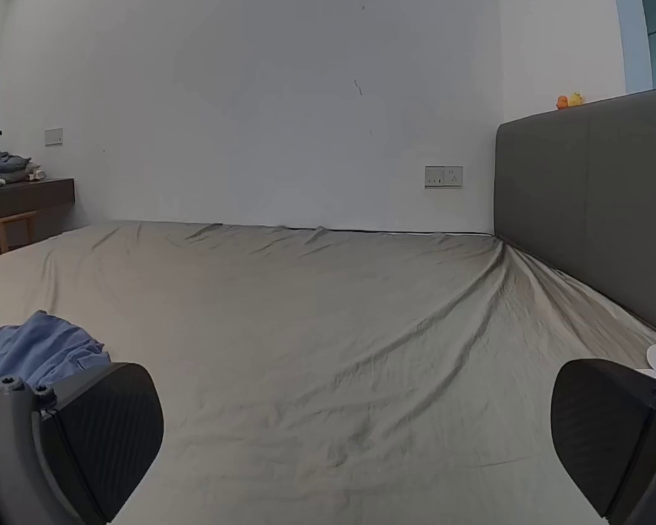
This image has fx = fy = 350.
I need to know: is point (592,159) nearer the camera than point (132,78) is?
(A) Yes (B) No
A
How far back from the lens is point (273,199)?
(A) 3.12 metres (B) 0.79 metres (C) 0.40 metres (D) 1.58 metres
D
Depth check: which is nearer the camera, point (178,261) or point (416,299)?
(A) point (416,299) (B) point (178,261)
A
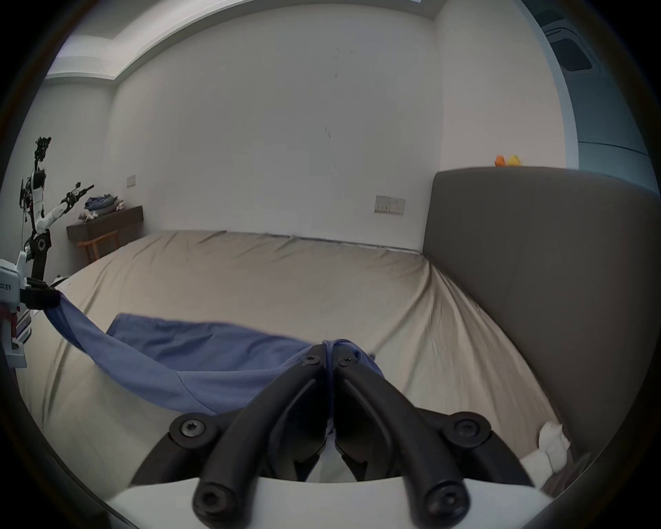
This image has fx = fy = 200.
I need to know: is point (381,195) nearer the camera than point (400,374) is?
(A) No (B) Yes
A
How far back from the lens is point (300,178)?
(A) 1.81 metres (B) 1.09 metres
B
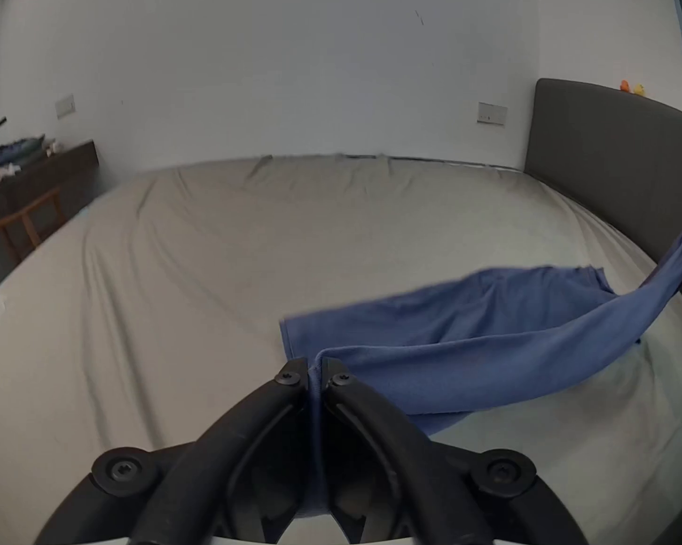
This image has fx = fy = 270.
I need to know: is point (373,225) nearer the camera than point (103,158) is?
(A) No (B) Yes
B
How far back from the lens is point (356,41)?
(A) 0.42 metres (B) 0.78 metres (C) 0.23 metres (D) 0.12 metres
B
